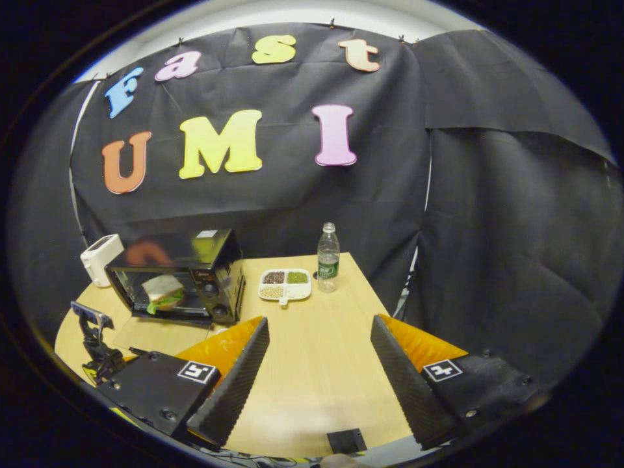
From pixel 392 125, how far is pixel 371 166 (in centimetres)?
24.5

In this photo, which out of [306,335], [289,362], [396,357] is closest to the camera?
[396,357]

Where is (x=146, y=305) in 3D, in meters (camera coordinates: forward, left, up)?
(0.404, 0.455, -0.220)

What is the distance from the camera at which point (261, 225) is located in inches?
33.03

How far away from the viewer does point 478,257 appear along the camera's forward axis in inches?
21.85

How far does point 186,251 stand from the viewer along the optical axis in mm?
441

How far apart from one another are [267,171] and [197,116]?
1.420 ft

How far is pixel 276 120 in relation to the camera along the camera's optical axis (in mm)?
698

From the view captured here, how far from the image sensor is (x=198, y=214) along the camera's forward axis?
78.5cm

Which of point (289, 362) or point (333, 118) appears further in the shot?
point (333, 118)

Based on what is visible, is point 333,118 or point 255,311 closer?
point 255,311

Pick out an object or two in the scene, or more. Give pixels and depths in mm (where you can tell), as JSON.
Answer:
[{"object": "water bottle", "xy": [327, 259]}, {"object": "divided plate", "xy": [283, 285], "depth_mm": 609}, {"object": "oven", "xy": [182, 273]}]

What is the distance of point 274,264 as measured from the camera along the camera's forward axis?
2.467 ft

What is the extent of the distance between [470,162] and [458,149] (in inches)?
3.27

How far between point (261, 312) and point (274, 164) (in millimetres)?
599

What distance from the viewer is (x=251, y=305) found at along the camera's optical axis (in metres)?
0.535

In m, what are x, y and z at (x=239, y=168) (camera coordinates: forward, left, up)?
(0.754, 0.285, 0.297)

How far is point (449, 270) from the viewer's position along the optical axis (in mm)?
724
